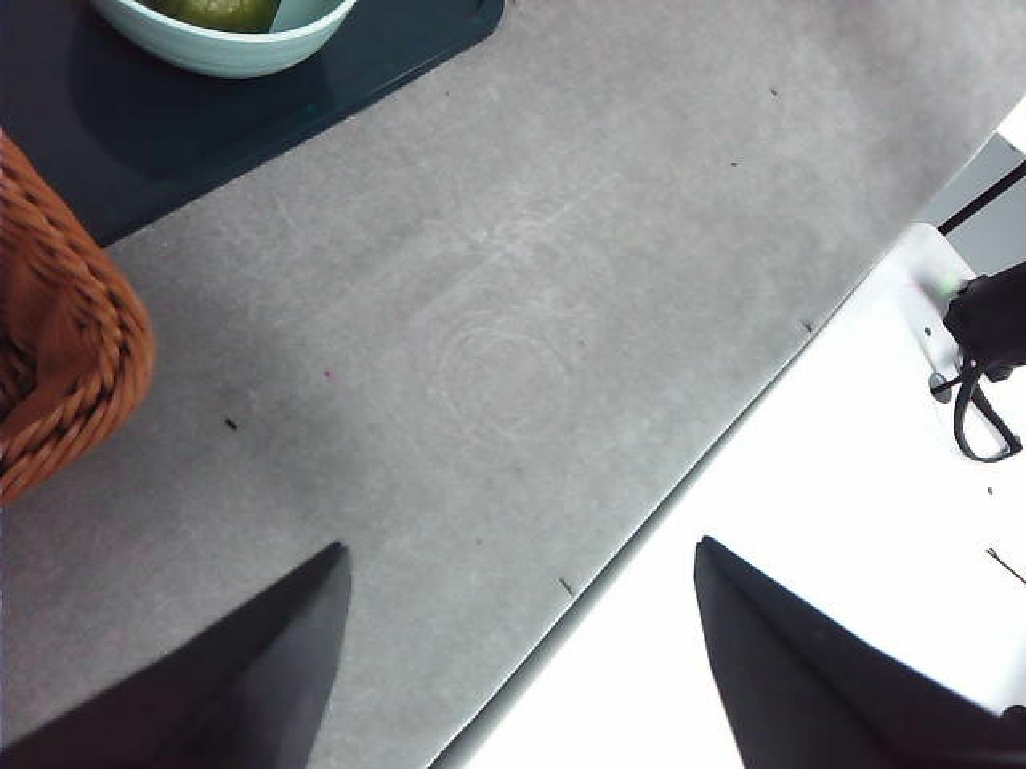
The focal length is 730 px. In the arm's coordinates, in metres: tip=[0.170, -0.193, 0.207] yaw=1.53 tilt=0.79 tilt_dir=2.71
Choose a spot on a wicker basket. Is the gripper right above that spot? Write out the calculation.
Wicker basket: pixel (76, 335)
Spot straight below the gripper: (357, 619)
Gap right in the image ≈ -0.103 m
Gap up in the image ≈ 0.082 m
Image right, in the arm's axes = (cos(yaw), sin(yaw)) = (cos(1.53), sin(1.53)) = (0.041, 0.999)
Image up, in the arm's axes = (-sin(yaw), cos(yaw)) = (-0.999, 0.041)
Move = gap right * image right + gap up * image up = -0.103 * (0.041, 0.999) + 0.082 * (-0.999, 0.041) = (-0.086, -0.100) m
Goal = tip + move = (0.170, -0.193) + (-0.086, -0.100) = (0.084, -0.293) m
Distance to move = sqrt((-0.086)^2 + (-0.100)^2) = 0.132 m
Lined up (within 0.02 m)? 0.132 >= 0.02, so no
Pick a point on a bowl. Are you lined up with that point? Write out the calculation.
Bowl: pixel (305, 31)
Spot straight below the gripper: (357, 619)
Gap right in the image ≈ -0.048 m
Gap up in the image ≈ 0.219 m
Image right, in the arm's axes = (cos(yaw), sin(yaw)) = (cos(1.53), sin(1.53)) = (0.041, 0.999)
Image up, in the arm's axes = (-sin(yaw), cos(yaw)) = (-0.999, 0.041)
Move = gap right * image right + gap up * image up = -0.048 * (0.041, 0.999) + 0.219 * (-0.999, 0.041) = (-0.221, -0.039) m
Goal = tip + move = (0.170, -0.193) + (-0.221, -0.039) = (-0.051, -0.232) m
Distance to move = sqrt((-0.221)^2 + (-0.039)^2) = 0.224 m
Lined up (within 0.02 m)? 0.224 >= 0.02, so no
